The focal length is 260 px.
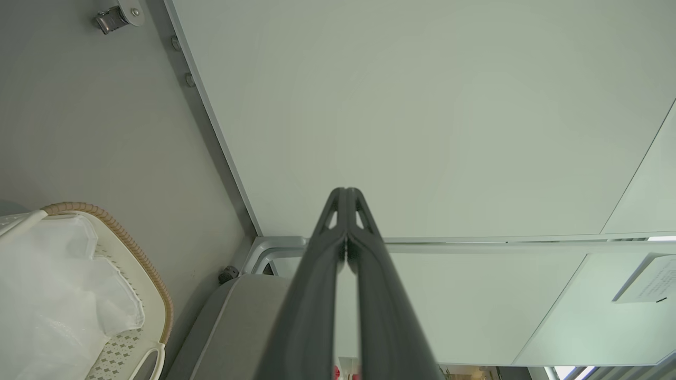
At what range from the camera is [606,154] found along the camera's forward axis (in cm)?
61.4

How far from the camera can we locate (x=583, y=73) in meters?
0.517

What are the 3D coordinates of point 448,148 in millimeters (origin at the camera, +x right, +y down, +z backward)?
(284, -86, -667)

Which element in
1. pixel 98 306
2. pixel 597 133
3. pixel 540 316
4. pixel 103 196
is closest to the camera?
pixel 98 306

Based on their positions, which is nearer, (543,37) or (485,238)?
(543,37)

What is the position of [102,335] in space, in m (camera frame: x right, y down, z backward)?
(-0.391, 0.255, -0.402)

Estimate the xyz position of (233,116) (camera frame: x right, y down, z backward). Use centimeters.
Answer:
(-27.8, -17.2, -67.7)

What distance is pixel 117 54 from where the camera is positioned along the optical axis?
0.491m

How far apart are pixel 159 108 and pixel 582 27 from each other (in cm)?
90.7

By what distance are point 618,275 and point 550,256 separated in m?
0.287

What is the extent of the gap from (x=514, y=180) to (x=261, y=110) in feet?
2.292

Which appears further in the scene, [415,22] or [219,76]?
[219,76]

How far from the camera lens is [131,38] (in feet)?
1.703

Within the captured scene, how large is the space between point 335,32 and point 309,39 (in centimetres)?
5.8

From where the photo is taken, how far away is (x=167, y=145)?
621mm

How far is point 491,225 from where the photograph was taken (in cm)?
81.2

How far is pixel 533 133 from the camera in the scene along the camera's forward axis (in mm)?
607

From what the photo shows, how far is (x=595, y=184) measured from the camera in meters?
0.674

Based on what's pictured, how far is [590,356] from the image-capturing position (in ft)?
3.980

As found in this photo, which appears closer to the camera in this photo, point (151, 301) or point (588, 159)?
point (151, 301)

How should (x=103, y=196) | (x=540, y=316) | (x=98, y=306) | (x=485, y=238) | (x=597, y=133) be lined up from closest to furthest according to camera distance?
(x=98, y=306)
(x=103, y=196)
(x=597, y=133)
(x=485, y=238)
(x=540, y=316)

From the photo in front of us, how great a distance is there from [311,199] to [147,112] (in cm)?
47.6

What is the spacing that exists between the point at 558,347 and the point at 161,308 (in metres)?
1.654
